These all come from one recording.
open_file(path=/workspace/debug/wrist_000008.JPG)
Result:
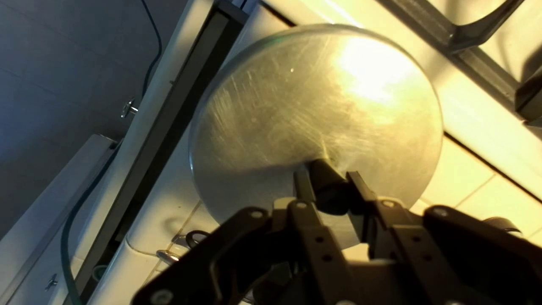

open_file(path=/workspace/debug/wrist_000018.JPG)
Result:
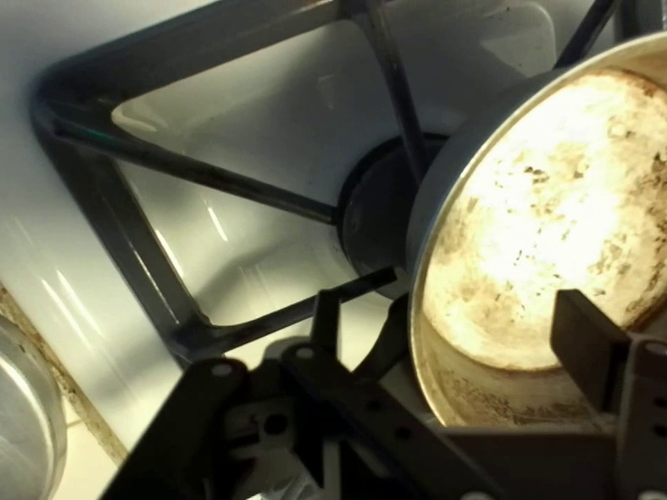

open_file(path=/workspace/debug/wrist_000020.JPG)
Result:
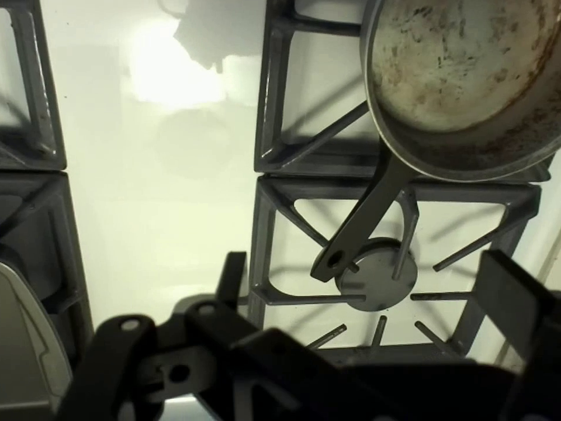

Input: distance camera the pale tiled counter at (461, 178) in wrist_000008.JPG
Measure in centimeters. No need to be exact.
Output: 30 cm.
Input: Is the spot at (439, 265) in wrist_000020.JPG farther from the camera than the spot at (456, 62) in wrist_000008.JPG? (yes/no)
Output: Yes.
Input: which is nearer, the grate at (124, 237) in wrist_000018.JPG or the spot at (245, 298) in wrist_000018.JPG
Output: The grate at (124, 237) in wrist_000018.JPG.
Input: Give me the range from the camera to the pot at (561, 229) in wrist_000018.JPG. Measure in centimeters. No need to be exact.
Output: 21 cm.
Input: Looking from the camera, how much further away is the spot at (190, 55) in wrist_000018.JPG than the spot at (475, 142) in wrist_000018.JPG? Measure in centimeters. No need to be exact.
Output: 5 cm.
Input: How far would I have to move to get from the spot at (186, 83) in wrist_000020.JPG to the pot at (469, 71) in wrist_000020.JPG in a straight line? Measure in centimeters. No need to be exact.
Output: 20 cm.
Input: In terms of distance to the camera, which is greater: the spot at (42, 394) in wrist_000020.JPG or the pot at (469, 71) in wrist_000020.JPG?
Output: The spot at (42, 394) in wrist_000020.JPG.
